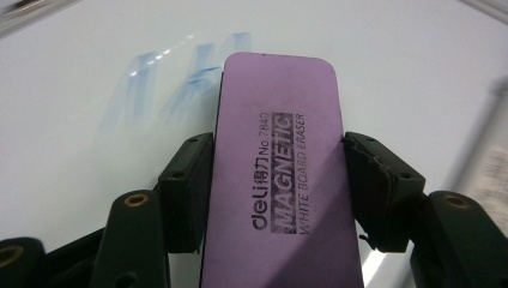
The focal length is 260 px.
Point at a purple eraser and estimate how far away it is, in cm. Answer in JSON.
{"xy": [280, 243], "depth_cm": 7.5}
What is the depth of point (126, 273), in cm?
4.5
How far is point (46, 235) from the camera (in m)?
0.10
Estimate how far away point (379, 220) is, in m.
0.07
